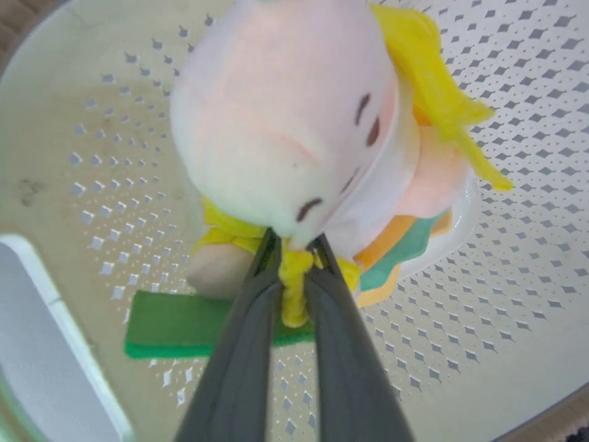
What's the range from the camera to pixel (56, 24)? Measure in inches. Estimated at 4.7 in.
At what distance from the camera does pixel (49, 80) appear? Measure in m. Around 0.131 m.
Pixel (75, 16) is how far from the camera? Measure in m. The camera is 0.123 m from pixel (75, 16).
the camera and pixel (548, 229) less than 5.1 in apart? no
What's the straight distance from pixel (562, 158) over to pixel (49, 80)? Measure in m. Best guess: 0.276 m.
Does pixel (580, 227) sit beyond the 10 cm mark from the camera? yes
